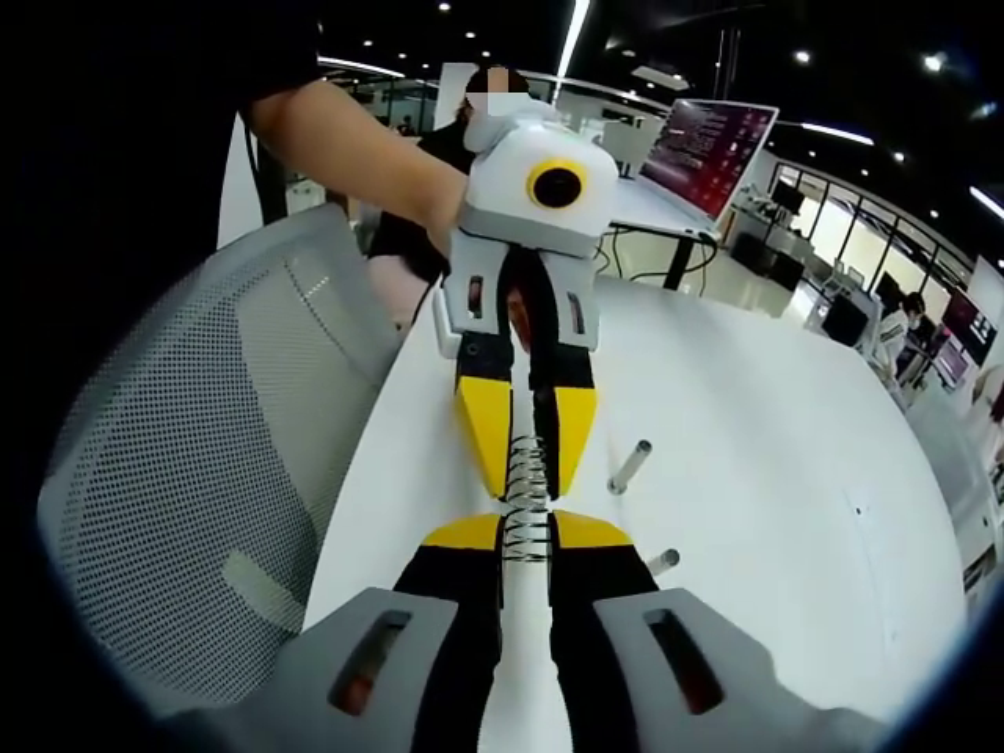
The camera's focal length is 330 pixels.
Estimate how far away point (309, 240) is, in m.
0.234
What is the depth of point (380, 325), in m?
0.330
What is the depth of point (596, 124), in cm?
433.7
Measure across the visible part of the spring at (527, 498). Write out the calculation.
True size ≈ 1.6 cm
Edge pixels: (505, 498), (546, 498)
Size in the image = 546 - 505 = 41 px
